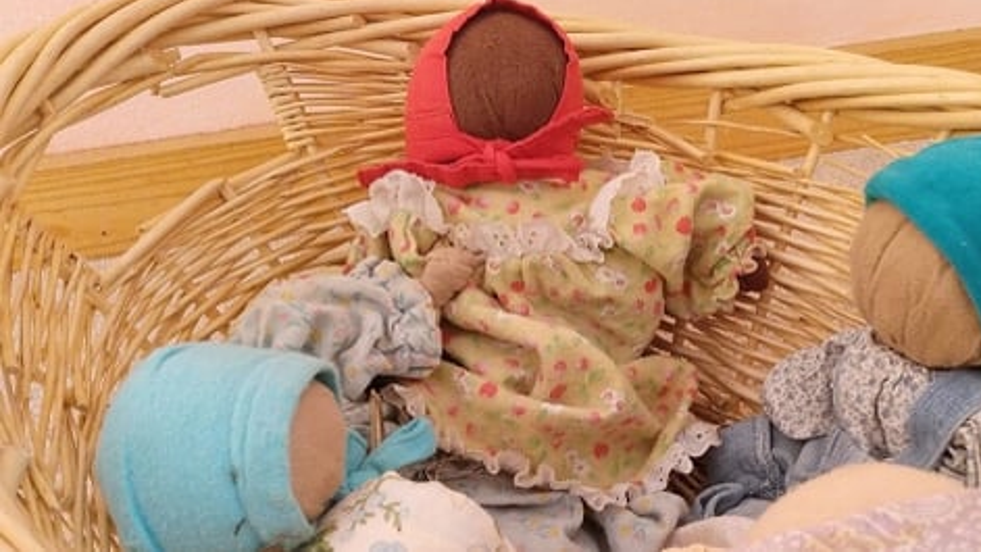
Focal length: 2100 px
How far is the cloth doll seen at (550, 263) to the red headscarf seen at (478, 153) (cm)? Answer: 8
The red headscarf, length end to end (cm)? Answer: 15
In this picture, how far from the camera is the tan cloth doll head seen at (913, 294) (cm)? Answer: 106
